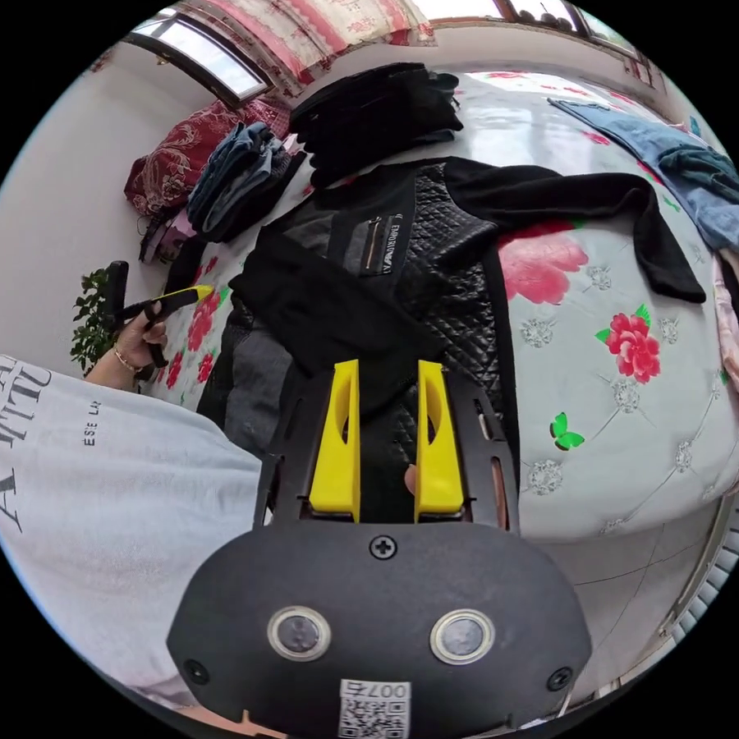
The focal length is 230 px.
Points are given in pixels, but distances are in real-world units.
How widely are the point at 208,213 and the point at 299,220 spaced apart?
0.44 m

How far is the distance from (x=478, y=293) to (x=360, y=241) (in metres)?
0.25

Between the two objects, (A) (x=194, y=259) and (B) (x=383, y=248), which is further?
(A) (x=194, y=259)

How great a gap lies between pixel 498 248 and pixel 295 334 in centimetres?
36.0

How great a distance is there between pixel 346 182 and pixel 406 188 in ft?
0.79

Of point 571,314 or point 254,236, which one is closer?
point 571,314

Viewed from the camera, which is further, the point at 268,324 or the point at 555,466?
the point at 268,324

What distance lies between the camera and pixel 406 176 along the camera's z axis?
0.41 metres

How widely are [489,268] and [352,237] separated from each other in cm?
27.2

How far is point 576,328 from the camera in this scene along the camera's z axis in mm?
216

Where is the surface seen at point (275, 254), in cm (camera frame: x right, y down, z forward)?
(-22.9, -27.5, 48.9)

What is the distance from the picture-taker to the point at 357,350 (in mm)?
331

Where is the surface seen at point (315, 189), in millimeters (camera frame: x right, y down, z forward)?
(-171, -558, 573)

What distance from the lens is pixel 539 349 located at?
0.24 m

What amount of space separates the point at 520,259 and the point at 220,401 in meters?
0.61

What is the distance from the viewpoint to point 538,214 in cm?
25.2

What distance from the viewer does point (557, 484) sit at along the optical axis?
0.18 meters

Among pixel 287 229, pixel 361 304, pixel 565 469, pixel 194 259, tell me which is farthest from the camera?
pixel 194 259

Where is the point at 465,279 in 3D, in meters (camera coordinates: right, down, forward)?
(0.131, -0.124, 0.285)

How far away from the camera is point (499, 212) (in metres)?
0.28

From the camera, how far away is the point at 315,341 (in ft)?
1.20

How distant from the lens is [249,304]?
47.3 cm

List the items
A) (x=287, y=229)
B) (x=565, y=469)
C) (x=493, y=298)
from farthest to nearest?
1. (x=287, y=229)
2. (x=493, y=298)
3. (x=565, y=469)
